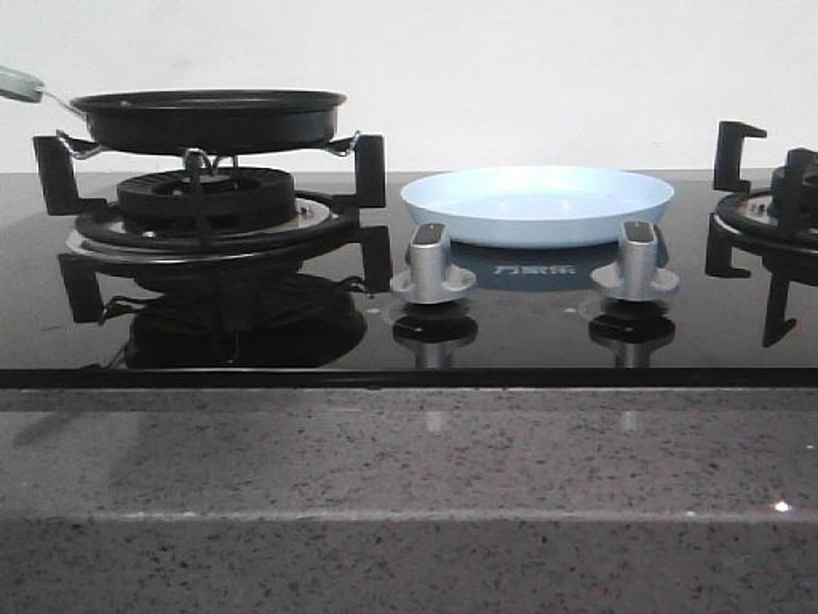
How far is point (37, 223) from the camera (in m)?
0.818
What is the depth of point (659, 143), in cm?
77.1
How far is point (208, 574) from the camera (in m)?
0.244
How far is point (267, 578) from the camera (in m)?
0.244
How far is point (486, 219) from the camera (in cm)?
45.7
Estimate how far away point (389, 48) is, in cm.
75.0
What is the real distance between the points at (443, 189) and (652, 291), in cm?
28.3
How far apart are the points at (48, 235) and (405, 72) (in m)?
0.412
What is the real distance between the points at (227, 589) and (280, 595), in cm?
1.7
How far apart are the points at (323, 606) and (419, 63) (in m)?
0.631
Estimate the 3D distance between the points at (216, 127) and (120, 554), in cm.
28.9
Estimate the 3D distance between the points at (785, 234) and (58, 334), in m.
0.776
